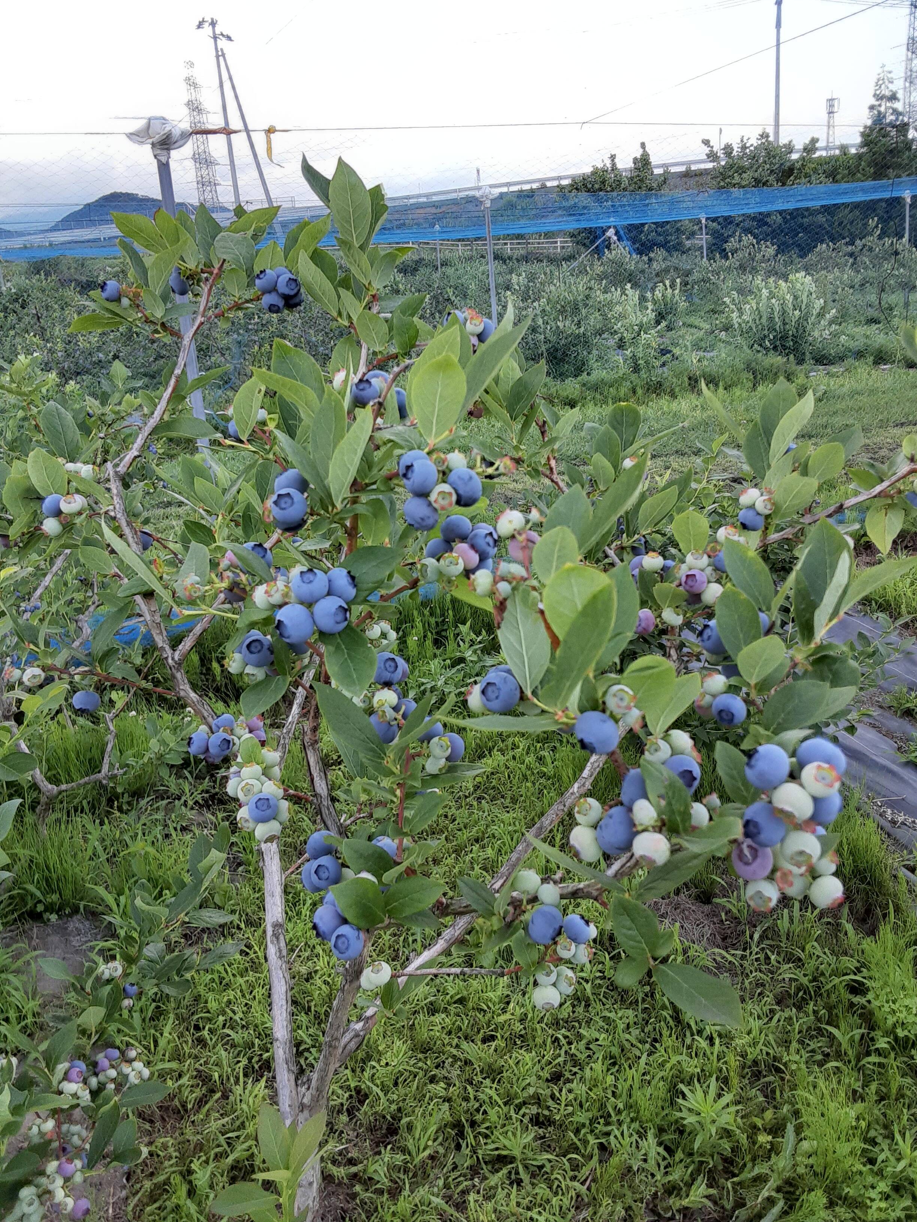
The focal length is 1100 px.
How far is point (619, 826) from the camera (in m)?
0.451
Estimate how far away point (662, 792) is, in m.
0.450
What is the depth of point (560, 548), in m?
0.448
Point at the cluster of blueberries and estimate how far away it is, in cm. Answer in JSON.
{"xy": [791, 825], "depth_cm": 43.9}
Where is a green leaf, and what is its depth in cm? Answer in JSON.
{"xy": [578, 648], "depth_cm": 43.1}
